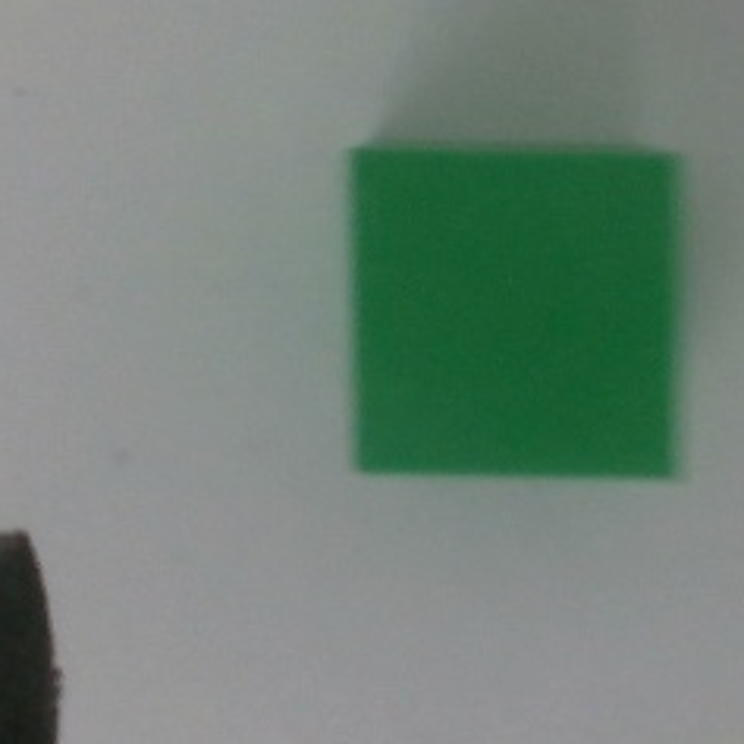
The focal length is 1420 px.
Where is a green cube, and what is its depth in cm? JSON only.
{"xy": [516, 237], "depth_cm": 20.5}
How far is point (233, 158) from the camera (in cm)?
25.2
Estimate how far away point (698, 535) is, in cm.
25.7
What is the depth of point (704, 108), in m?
0.25
